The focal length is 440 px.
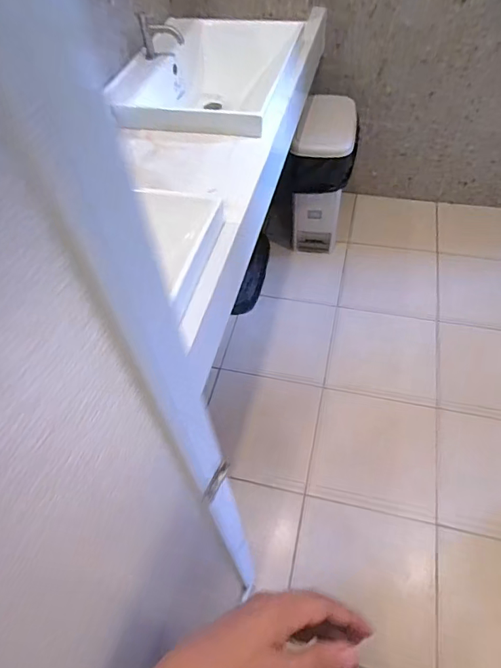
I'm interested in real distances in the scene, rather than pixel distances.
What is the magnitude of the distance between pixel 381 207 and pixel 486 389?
1056 mm

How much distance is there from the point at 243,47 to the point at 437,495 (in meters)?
1.642

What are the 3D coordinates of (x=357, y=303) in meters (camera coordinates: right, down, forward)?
(0.456, -0.130, 1.876)

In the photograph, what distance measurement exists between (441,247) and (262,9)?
4.130 feet

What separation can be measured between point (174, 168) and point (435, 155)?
1.493 m

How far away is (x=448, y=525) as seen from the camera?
1.386 m

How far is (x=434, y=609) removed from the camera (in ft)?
3.983

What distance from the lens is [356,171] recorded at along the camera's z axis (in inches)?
88.82

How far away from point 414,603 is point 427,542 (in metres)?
0.169

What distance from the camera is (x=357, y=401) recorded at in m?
1.600

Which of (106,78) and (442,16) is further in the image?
(442,16)

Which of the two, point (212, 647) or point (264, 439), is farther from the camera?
point (264, 439)

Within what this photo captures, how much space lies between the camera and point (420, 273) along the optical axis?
197.1 centimetres

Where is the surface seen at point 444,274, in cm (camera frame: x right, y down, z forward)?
(86.2, -26.4, 196.0)

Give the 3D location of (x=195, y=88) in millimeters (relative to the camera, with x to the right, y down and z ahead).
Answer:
(-192, -848, 1525)

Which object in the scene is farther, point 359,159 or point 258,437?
point 359,159

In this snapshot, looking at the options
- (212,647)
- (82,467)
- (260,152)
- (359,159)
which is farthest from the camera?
(359,159)

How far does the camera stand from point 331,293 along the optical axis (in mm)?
1921

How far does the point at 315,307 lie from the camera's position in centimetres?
190.2

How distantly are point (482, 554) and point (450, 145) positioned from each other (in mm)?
1720

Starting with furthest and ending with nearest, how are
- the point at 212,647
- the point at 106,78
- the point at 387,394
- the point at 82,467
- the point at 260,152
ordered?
the point at 387,394 → the point at 106,78 → the point at 260,152 → the point at 82,467 → the point at 212,647

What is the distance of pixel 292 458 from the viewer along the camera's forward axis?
4.791 ft

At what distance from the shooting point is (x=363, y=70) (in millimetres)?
1924
